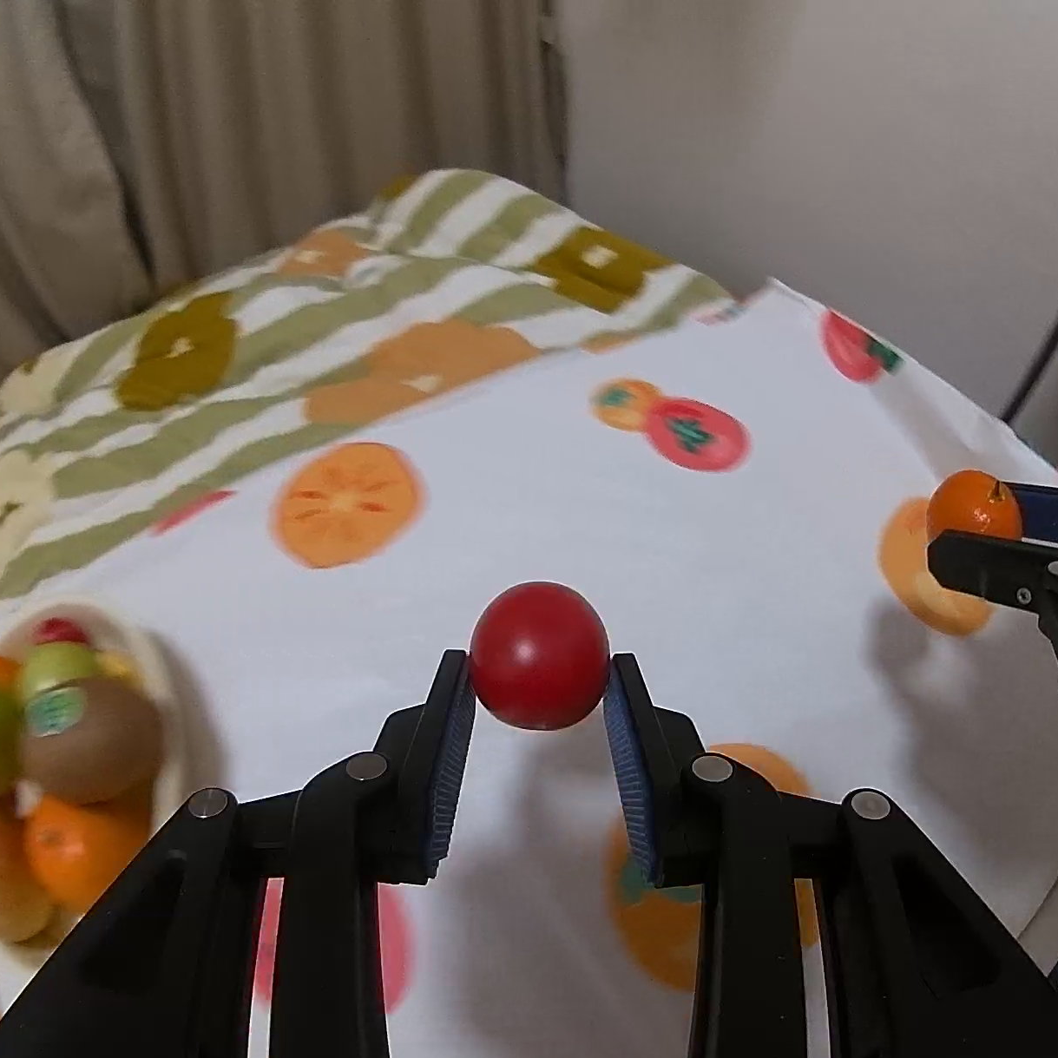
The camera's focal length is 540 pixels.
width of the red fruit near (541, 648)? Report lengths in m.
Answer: 0.030
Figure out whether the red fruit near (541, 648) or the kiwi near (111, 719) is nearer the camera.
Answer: red fruit
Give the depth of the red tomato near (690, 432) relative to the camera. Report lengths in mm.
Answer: 290
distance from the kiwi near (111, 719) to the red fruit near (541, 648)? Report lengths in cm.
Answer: 15.3
